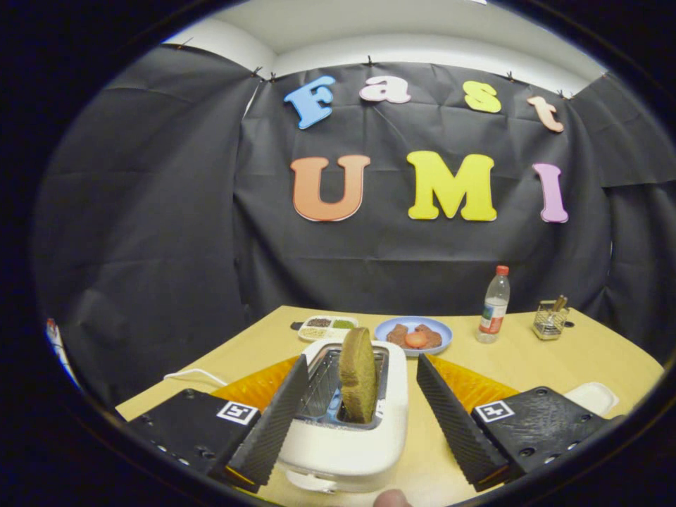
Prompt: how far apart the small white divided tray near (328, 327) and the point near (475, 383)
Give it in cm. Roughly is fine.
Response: approx 57 centimeters

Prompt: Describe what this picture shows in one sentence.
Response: A two-fingered gripper is positioned around a slice of bread at a white toaster on a wooden table, with colourful letters on a black curtain behind.

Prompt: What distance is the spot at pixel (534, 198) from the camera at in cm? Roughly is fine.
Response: Roughly 65 centimeters.

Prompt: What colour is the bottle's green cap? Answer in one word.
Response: Red

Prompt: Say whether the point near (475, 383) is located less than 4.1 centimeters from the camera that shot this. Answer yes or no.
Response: No

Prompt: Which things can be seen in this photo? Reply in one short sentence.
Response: A toaster, a slice of bread, a plate of food, a divided tray, a bottle, a small wire basket, gripper fingers and colourful letters are in view.

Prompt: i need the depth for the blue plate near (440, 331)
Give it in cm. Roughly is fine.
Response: Estimated at 55 centimeters.

